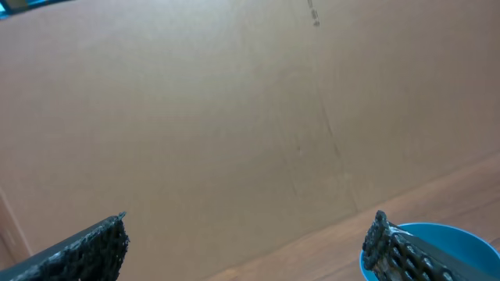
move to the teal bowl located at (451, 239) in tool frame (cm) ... right 30.6 / down 23.0 / forward 20.7
